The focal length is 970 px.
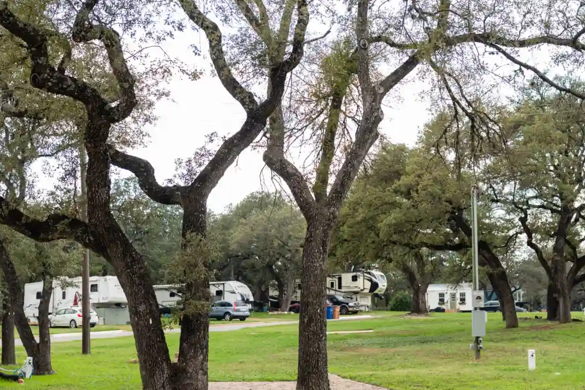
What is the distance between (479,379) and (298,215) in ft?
142

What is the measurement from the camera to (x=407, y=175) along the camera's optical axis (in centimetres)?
3675

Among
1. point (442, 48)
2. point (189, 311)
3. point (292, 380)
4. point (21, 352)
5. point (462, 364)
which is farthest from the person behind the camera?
point (21, 352)

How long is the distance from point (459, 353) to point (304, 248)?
15520 millimetres

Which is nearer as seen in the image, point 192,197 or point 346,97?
point 192,197

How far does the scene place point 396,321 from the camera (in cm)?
5750

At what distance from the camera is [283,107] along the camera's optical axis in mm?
18695

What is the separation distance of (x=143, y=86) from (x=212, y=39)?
1.88 meters

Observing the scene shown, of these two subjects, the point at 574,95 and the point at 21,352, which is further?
the point at 21,352

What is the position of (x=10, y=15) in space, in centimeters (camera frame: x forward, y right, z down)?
(1283, -373, -236)

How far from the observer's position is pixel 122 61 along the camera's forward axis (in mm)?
14218

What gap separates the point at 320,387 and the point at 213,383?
16.0 ft

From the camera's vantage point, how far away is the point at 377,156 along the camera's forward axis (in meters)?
36.9

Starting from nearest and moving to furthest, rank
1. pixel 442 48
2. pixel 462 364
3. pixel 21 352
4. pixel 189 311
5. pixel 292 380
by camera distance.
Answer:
1. pixel 189 311
2. pixel 442 48
3. pixel 292 380
4. pixel 462 364
5. pixel 21 352

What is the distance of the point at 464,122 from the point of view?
23.4 meters

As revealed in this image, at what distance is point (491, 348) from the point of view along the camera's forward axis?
32666mm

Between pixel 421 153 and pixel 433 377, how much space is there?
15496mm

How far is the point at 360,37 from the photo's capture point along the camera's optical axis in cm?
1721

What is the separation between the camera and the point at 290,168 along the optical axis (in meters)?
17.3

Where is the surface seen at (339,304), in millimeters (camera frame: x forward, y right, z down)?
(77253, 3758, 8744)

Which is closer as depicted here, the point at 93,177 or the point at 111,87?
the point at 93,177

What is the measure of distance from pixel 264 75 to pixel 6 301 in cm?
1245

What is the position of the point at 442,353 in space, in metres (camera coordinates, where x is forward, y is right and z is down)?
(31.82, 4.97, 5.25)
